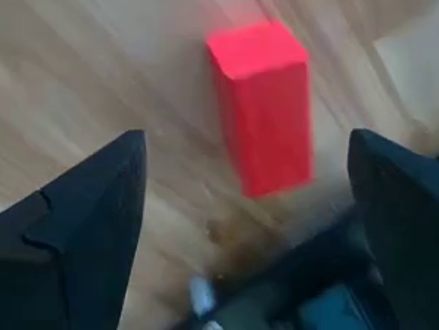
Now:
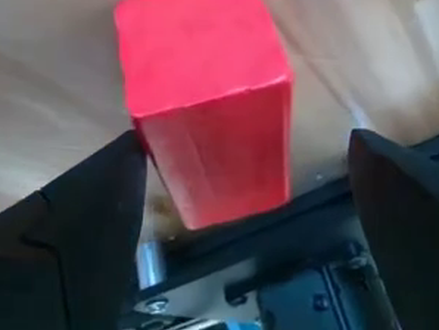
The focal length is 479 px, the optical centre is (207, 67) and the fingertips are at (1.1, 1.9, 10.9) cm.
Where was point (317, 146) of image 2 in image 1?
[330, 170]
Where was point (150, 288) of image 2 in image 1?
[202, 318]
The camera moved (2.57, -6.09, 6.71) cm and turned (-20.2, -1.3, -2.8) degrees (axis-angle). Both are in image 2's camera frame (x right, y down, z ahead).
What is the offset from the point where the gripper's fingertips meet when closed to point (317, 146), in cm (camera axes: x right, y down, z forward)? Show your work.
Same point in image 1: (330, 170)
Lens distortion: small
Corrected for the turn = (330, 170) rotated by (20.2, 1.3, 2.8) degrees = (339, 5)
Parallax in y = 5 - 146 = -141 px
Pixels from centre = 5 - 67 = -62 px
Depth = (focal length * move down - pixels from centre * move ahead) / parallax = (479 * (-6.09) - (-62) * 6.71) / (-141) = (-2917.11 - (-416.02)) / (-141) = -2501.09 / (-141) = 17.7 cm
Right of the camera = (x - centre x) * depth / focal length = (317 - 207) * 17.7 / 479 = 4.1 cm
Down from the camera = (y - centre y) * depth / focal length = (146 - 67) * 17.7 / 479 = 2.9 cm
Offset = (right, down, depth) - fingertips = (4.1, 2.9, 17.7) - (1.1, 1.9, 10.9) = (3.0, 1.0, 6.8) cm
Would closing now pinch that exact spot? no
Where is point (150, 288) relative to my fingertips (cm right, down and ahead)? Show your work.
Same point in image 1: (202, 318)
Lens distortion: small
Corrected for the turn = (202, 318) rotated by (20.2, 1.3, 2.8) degrees = (206, 129)
Parallax in y = 129 - 288 = -159 px
Pixels from centre = 129 - 67 = 62 px
Depth = (focal length * move down - pixels from centre * move ahead) / parallax = (479 * (-6.09) - 62 * 6.71) / (-159) = (-2917.11 - 416.02) / (-159) = -3333.13 / (-159) = 21.0 cm
Right of the camera = (x - centre x) * depth / focal length = (150 - 207) * 21.0 / 479 = -2.5 cm
Down from the camera = (y - centre y) * depth / focal length = (288 - 67) * 21.0 / 479 = 9.7 cm
Offset = (right, down, depth) - fingertips = (-2.5, 9.7, 21.0) - (1.1, 1.9, 10.9) = (-3.6, 7.8, 10.1) cm
Would closing now pinch that exact spot? no
